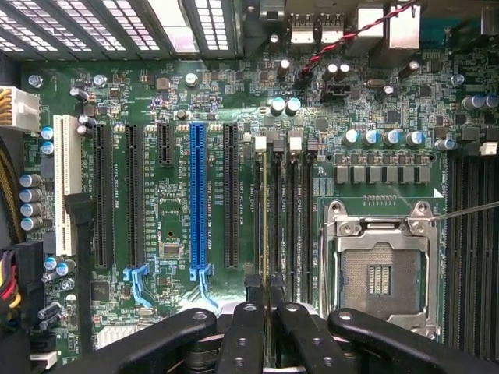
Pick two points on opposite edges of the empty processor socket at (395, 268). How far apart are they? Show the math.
Physical span ~ 6.8 cm
Edge pixels: (334, 268), (437, 268)
Span in the image = 437 - 334 = 103 px
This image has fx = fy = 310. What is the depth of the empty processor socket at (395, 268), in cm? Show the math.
Depth = focal length * physical span / span in the image = 310 * 6.8 / 103 = 20.5 cm
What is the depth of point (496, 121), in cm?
19.8
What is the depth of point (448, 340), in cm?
19.9
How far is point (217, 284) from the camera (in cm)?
20.1
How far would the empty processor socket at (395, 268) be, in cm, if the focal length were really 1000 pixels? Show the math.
Depth = focal length * physical span / span in the image = 1000 * 6.8 / 103 = 66.0 cm
